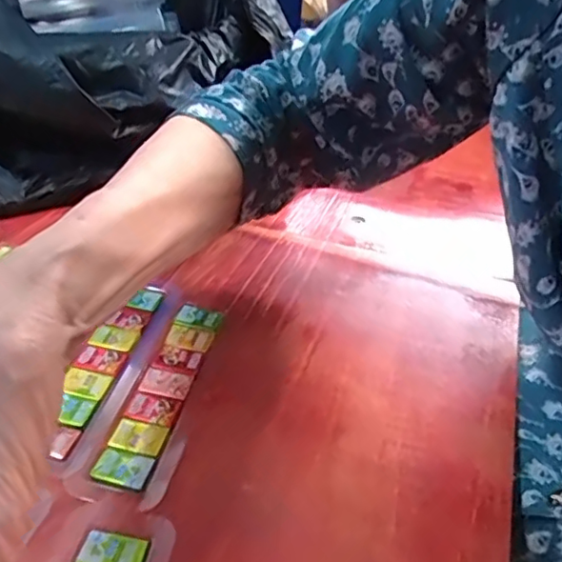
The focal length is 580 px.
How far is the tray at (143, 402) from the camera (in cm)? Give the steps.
Endpoints: (171, 296), (82, 499)
Actual span ≈ 11.4 cm
Span in pixels = √((171 − 82)² + (499 − 296)²) = 222 px
Depth = focal length × actual span ÷ span in pixels = 580 × 11.4 ÷ 222 = 29.8 cm
